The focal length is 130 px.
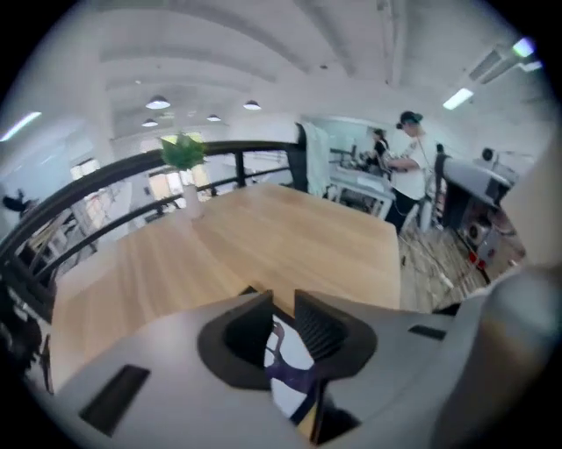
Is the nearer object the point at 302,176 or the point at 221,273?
the point at 221,273

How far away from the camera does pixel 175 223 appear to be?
0.408 meters

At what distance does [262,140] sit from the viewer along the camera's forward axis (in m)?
0.832

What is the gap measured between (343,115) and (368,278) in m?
4.600

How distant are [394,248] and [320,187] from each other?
715 millimetres

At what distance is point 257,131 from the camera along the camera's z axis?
4547mm

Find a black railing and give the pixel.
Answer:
[105, 180]

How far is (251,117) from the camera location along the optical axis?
169.72 inches

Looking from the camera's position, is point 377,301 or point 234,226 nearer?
point 377,301

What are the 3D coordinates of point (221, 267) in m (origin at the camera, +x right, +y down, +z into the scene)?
(-0.137, 0.099, 0.282)

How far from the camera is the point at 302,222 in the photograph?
1.523 ft

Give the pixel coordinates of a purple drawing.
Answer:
(285, 356)

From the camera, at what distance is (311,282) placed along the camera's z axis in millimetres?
268

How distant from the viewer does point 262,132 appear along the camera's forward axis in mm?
4496

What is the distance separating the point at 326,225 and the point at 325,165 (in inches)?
27.59

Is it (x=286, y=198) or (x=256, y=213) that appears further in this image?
(x=286, y=198)

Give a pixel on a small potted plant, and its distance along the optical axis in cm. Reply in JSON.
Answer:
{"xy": [184, 158], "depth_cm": 28.2}

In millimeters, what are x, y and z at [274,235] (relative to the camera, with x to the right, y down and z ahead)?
(-21, 31, 394)

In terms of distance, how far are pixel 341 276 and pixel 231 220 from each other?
378 millimetres

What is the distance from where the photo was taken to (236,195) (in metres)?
0.630
